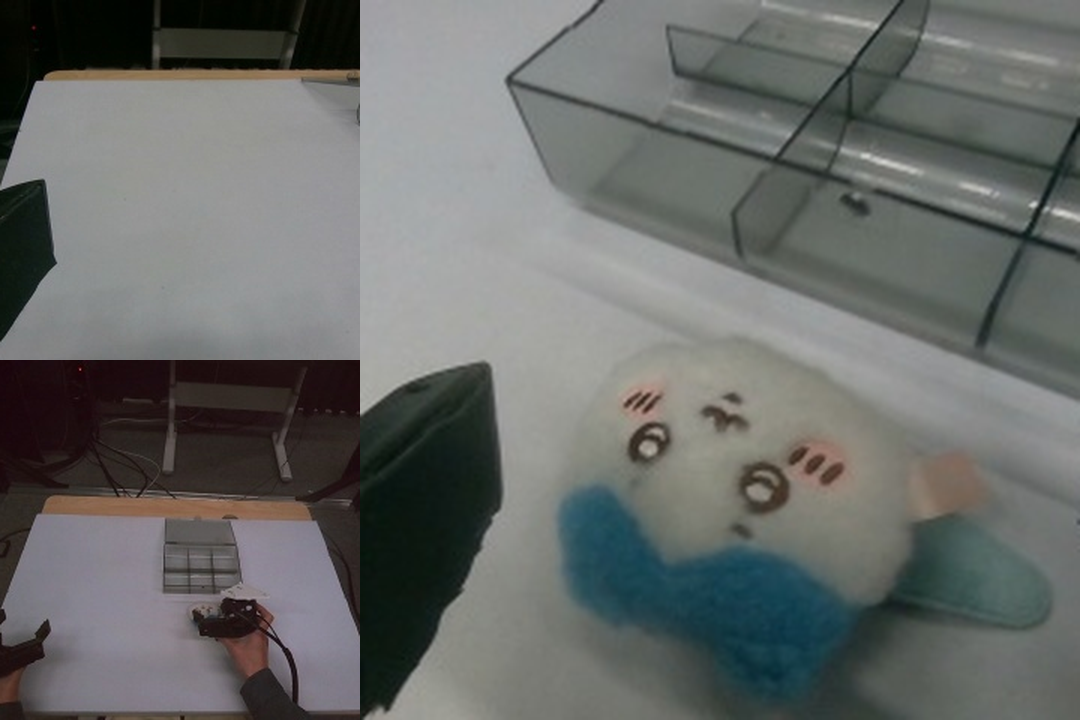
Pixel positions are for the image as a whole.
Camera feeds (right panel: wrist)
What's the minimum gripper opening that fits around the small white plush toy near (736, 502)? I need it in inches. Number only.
2.4
